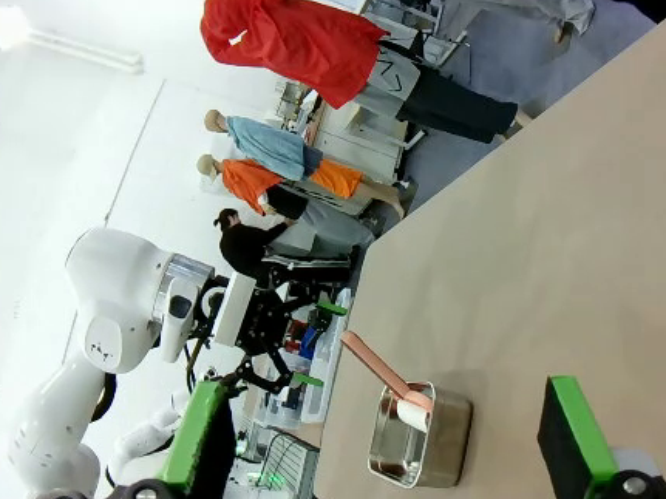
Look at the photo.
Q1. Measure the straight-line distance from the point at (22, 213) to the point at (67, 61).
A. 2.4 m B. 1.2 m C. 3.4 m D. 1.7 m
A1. B

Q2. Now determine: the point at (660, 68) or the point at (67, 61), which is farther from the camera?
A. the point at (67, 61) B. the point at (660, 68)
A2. A

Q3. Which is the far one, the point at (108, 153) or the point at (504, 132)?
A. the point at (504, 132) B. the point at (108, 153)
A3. B

